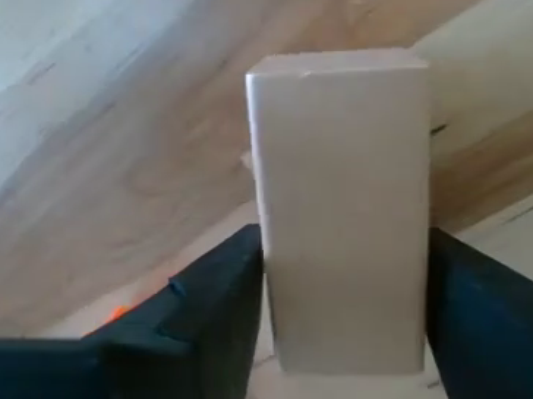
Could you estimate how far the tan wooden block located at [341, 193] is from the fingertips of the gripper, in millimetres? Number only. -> 28
